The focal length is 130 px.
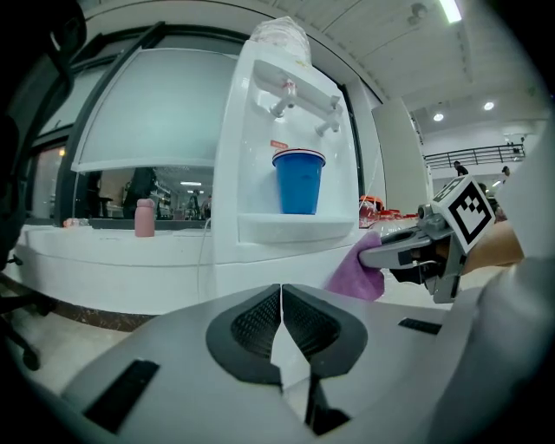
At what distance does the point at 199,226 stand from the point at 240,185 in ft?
1.990

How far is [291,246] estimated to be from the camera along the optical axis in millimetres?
180

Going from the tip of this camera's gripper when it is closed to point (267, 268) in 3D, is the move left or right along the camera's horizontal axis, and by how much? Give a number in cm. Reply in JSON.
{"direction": "left", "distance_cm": 2.2}

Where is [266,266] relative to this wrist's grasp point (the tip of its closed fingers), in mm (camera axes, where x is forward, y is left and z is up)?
(54, 23, -5)

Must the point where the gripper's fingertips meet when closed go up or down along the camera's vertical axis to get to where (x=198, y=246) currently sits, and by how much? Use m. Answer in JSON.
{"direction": "down", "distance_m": 0.034}

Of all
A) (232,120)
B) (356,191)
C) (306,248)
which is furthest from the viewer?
(356,191)

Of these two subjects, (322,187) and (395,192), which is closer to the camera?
(322,187)

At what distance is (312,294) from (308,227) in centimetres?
9.2

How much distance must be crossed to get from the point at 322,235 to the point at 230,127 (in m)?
0.195

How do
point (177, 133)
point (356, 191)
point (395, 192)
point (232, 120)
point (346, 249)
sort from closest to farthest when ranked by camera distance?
point (232, 120), point (346, 249), point (356, 191), point (177, 133), point (395, 192)

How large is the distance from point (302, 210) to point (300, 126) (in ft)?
0.632

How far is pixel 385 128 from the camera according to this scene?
40.56 inches

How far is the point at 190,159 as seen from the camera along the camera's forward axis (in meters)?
0.663

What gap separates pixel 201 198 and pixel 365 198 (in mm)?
1458

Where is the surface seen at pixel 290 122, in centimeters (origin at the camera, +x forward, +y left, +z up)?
(21.7, -2.2, 19.0)

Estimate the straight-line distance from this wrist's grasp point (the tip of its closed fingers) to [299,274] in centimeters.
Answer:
8.6

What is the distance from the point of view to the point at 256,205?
188 millimetres

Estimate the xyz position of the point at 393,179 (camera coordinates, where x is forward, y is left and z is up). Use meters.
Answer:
(1.039, -1.156, 0.417)

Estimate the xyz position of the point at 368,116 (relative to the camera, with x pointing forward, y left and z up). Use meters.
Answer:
(1.176, -1.112, 1.302)

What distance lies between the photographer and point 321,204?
9.84 inches

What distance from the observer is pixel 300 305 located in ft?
0.256

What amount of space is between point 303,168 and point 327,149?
0.173 metres

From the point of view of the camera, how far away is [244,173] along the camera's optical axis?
0.178 m

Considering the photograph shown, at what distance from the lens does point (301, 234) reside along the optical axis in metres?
0.171

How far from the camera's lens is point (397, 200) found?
3.319 feet

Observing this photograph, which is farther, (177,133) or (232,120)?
(177,133)
